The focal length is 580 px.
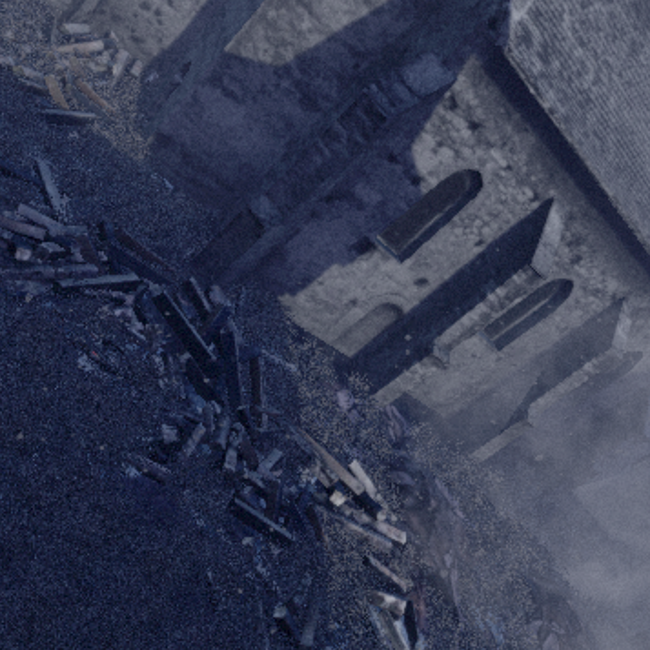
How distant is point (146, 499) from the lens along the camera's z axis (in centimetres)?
772

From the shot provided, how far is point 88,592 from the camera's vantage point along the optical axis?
6212 millimetres

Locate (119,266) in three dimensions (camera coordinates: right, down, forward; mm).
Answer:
(-3419, -988, 9958)

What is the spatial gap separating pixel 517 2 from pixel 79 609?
10734 mm

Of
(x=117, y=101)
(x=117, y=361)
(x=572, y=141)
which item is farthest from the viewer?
(x=117, y=101)

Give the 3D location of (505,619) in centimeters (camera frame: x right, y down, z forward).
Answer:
(377, 611, 1202)

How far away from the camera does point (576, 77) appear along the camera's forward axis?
36.2 feet

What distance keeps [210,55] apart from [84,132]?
122 inches

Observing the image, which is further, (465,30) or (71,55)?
(71,55)

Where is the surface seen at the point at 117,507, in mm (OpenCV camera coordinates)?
(-2429, 2142, 7080)

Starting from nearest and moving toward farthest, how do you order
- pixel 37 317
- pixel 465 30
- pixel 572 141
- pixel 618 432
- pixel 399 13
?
pixel 37 317, pixel 465 30, pixel 572 141, pixel 399 13, pixel 618 432

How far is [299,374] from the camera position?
39.5 ft

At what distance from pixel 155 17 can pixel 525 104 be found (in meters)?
9.90

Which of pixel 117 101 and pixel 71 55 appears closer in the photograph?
pixel 71 55

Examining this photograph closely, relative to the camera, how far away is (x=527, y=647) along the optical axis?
11768 millimetres

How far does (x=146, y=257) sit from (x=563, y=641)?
475 inches

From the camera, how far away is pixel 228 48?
1186 centimetres

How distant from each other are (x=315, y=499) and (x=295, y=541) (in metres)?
1.57

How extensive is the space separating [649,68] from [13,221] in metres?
12.7

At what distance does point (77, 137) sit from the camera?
37.3 feet

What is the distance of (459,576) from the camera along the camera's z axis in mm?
11925

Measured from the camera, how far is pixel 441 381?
16.2m
